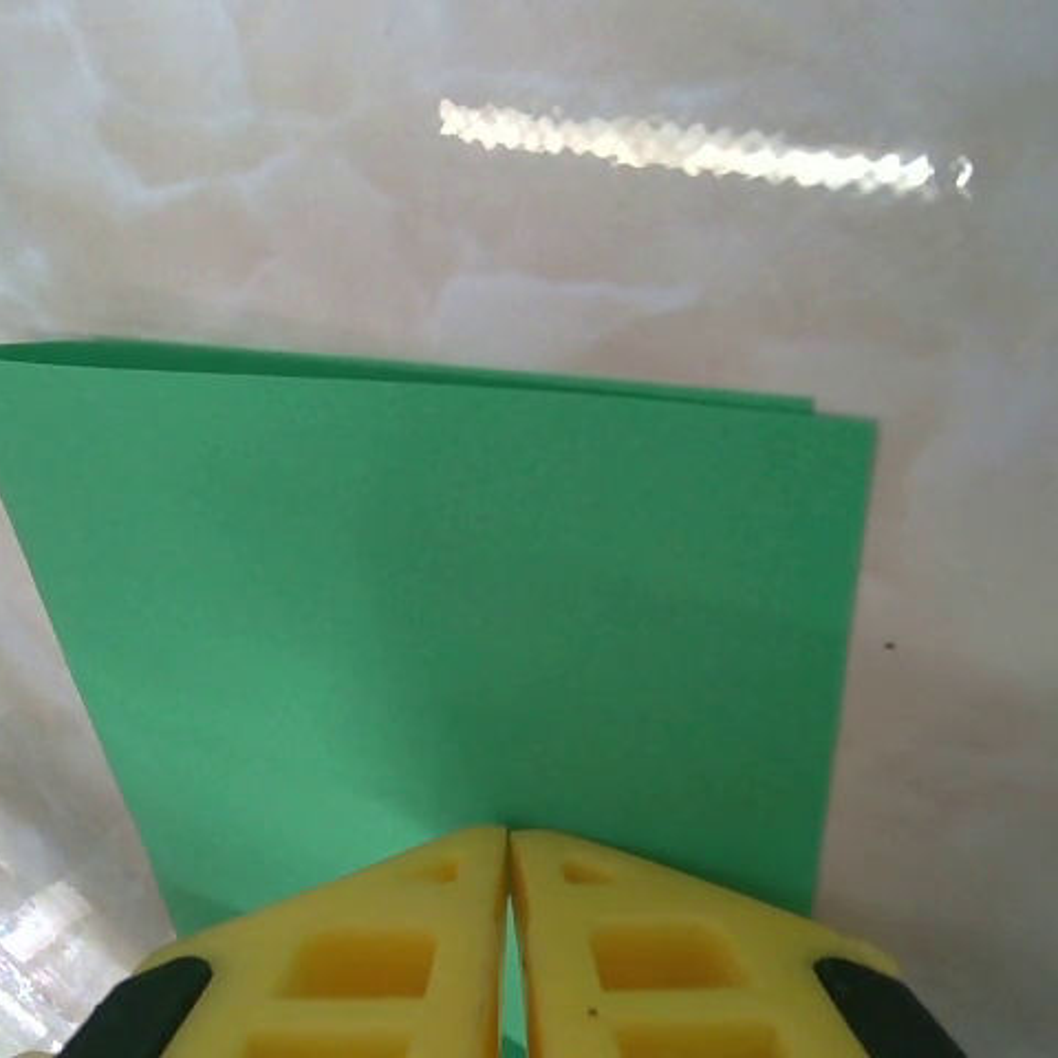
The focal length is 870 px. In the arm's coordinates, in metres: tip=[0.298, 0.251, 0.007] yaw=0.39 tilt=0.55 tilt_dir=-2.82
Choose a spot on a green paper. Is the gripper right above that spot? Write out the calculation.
Green paper: at (375, 607)
Where the gripper would land: (518, 865)
Gap right in the picture ≈ -0.014 m
Gap up in the picture ≈ 0.029 m
Picture right, in the arm's axes = (cos(yaw), sin(yaw)) = (cos(0.39), sin(0.39)) = (0.925, 0.380)
Picture up, in the arm's axes = (-sin(yaw), cos(yaw)) = (-0.380, 0.925)
Move = gap right × picture right + gap up × picture up = -0.014 × (0.925, 0.380) + 0.029 × (-0.380, 0.925) = (-0.024, 0.022) m
Goal = tip + move = (0.298, 0.251) + (-0.024, 0.022) = (0.274, 0.273) m
Distance to move = √((-0.024)² + 0.022²) = 0.033 m
Lined up (within 0.02 m)? 0.033 ≥ 0.02, so no
